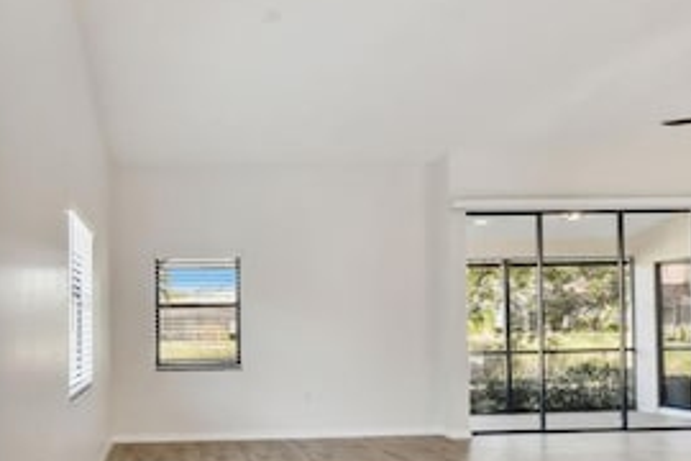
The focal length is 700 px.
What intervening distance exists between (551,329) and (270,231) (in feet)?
10.9

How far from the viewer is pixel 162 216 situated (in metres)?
7.47

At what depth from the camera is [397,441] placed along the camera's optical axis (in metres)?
7.27

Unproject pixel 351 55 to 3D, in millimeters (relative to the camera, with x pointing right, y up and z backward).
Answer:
(-7, 1317, -5730)

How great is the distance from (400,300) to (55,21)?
5.04 m

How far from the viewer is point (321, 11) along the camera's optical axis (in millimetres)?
5085

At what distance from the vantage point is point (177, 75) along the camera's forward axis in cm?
568

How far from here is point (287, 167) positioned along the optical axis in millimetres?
7835

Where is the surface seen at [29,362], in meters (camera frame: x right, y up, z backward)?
(-1.39, -0.58, -2.86)

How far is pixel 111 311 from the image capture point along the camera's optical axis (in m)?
7.11

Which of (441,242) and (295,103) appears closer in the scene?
(295,103)

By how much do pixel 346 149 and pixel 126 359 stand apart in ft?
10.5

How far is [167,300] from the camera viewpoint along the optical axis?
7377 millimetres

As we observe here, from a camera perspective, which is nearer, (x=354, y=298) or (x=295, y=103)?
(x=295, y=103)

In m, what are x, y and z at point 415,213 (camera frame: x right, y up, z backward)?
(0.71, 0.14, -8.09)

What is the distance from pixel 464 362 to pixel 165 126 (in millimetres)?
3888

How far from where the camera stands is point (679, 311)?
8764 millimetres

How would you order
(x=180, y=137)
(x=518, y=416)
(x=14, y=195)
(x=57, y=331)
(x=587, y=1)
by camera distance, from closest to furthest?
(x=14, y=195) → (x=57, y=331) → (x=587, y=1) → (x=180, y=137) → (x=518, y=416)

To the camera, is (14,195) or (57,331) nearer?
(14,195)

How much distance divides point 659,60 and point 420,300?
307 centimetres

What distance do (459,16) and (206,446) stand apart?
178 inches

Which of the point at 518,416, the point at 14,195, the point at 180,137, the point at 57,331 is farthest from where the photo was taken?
the point at 518,416

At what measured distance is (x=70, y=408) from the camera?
4.07 m
